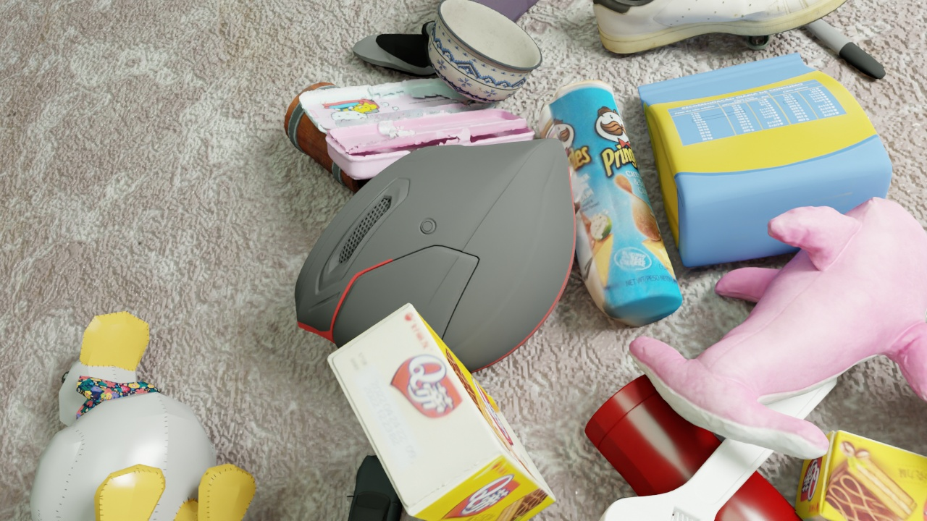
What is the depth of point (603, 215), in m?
0.564
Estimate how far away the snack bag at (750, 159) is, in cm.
58.8
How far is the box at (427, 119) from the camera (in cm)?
66.2
